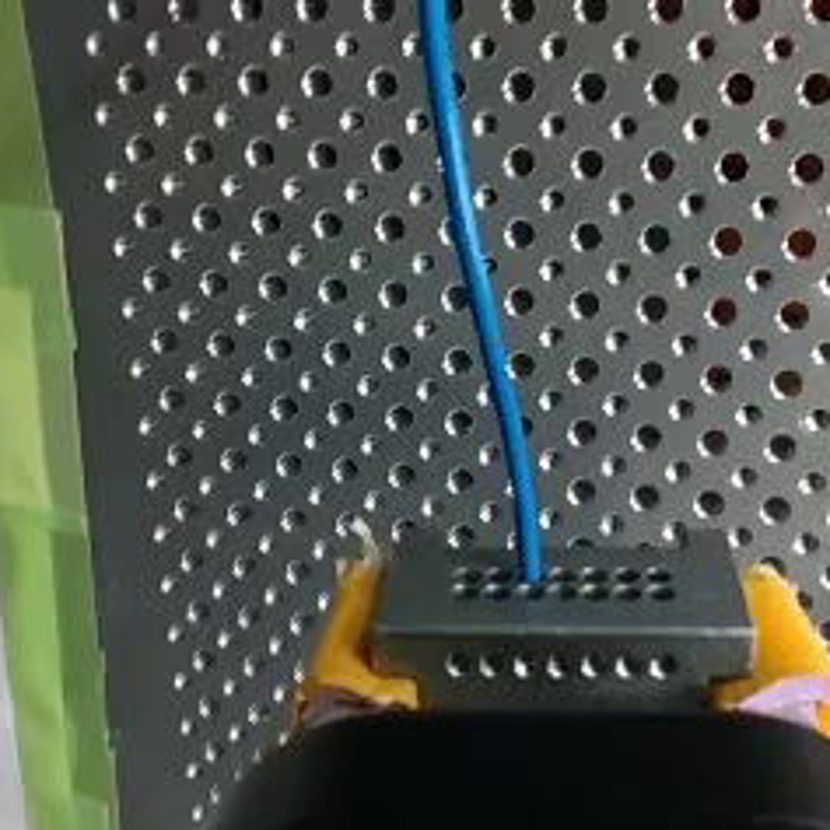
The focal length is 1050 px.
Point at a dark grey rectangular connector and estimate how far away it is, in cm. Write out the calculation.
Location: (618, 635)
Endpoints: (376, 621), (751, 621)
Size in pixels = 751 − 376 = 375 px
Real size ≈ 4.0 cm
Distance from the camera = focal length × real size ÷ size in pixels = 1050 × 4.0 ÷ 375 = 11.2 cm
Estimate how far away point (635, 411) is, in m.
0.320
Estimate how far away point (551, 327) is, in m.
0.317
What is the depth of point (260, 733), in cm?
39.7
